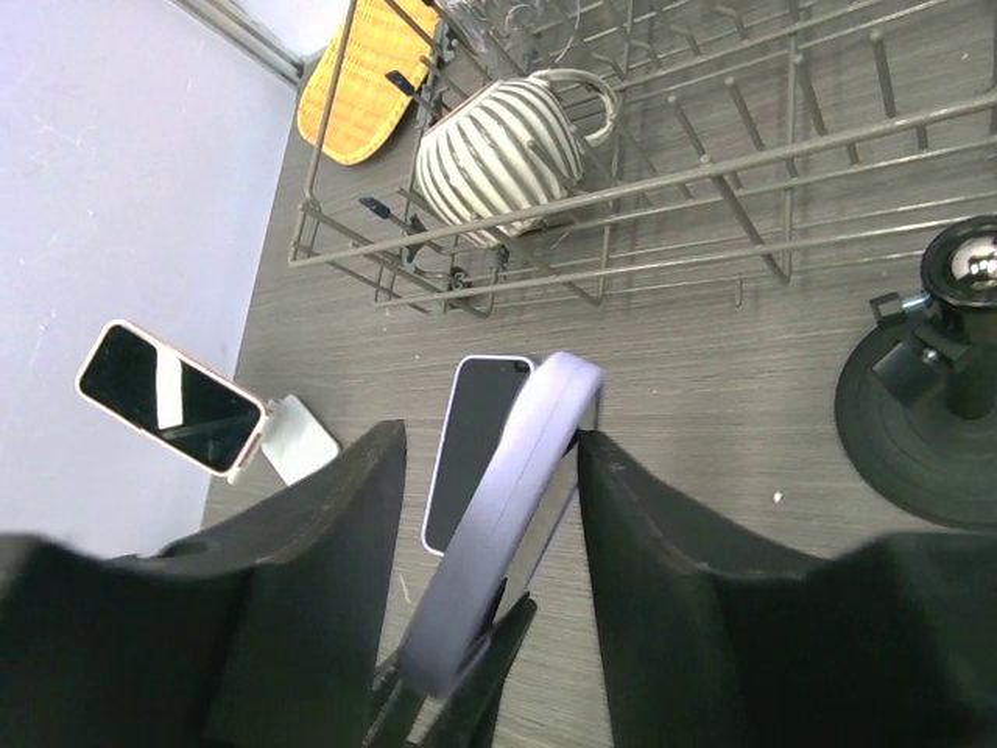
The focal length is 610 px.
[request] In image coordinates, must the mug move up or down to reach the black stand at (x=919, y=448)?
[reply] down
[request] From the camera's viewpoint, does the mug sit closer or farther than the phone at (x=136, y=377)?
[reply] closer
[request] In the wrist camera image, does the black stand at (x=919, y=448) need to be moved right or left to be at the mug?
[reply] left
